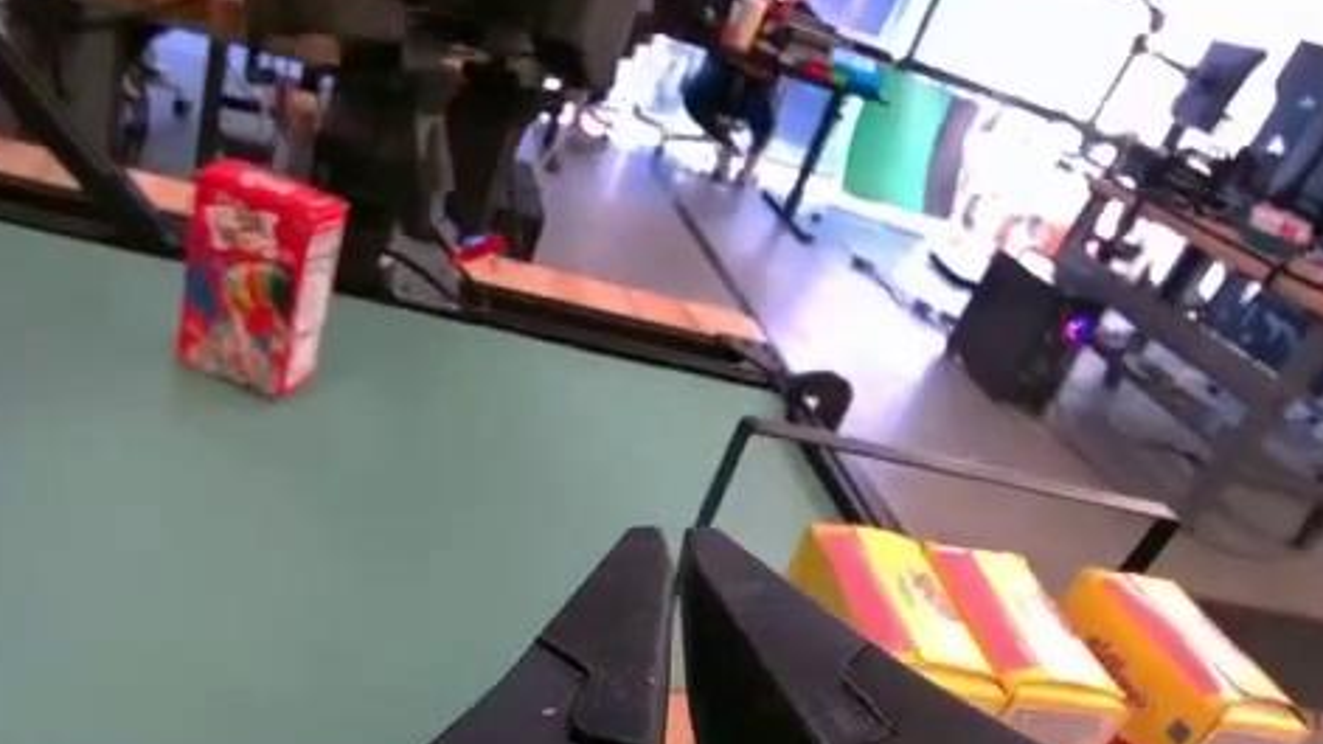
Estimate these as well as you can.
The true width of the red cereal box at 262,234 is 82 millimeters.
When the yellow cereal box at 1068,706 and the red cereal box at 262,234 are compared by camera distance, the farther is the red cereal box.
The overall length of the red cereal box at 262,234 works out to 127 millimeters.
